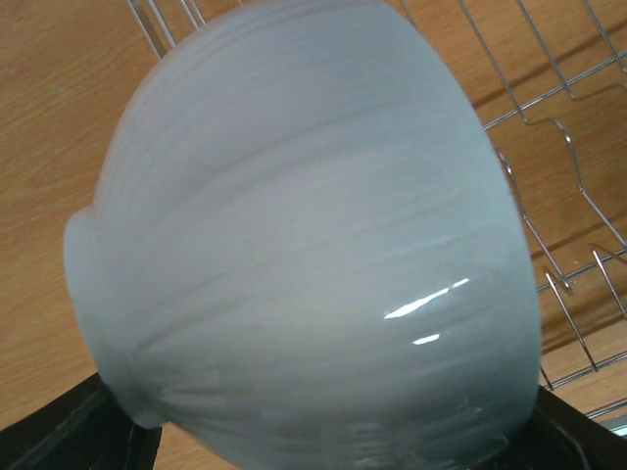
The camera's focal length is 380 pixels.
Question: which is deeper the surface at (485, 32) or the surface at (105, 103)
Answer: the surface at (105, 103)

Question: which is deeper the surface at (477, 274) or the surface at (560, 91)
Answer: the surface at (560, 91)

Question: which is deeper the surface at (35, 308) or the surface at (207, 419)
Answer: the surface at (35, 308)

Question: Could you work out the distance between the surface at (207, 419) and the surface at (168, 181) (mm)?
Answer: 39 mm

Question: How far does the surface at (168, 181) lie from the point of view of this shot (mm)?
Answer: 61 mm

